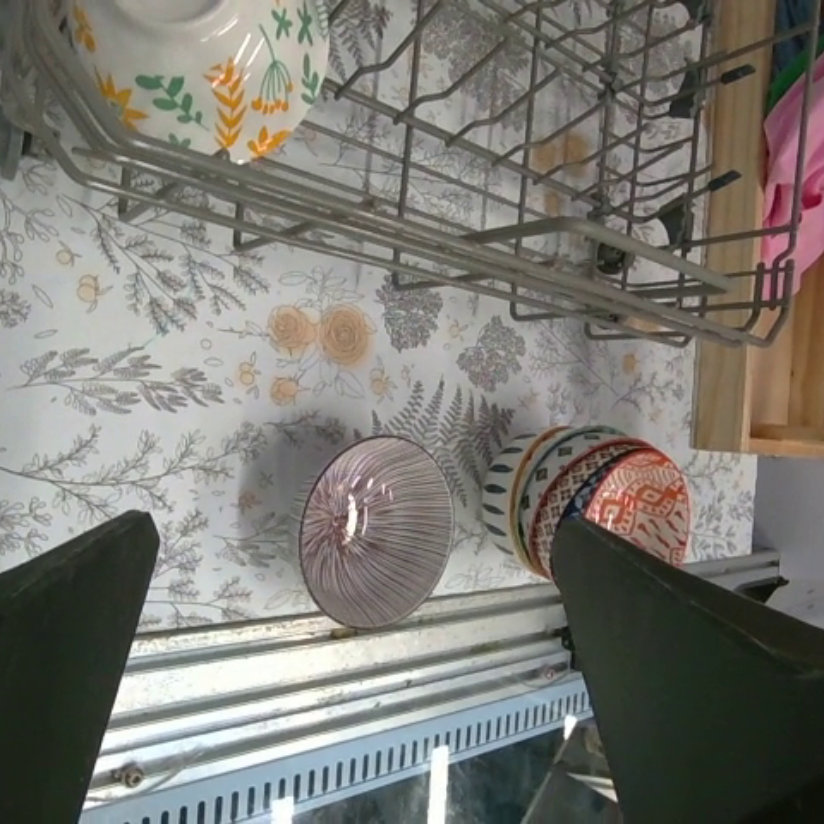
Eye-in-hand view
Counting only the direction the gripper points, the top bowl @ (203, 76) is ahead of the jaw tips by 7.6 inches.
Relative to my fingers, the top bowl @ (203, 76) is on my left.
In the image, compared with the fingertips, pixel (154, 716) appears lower.
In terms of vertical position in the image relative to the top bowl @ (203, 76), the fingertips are further down.
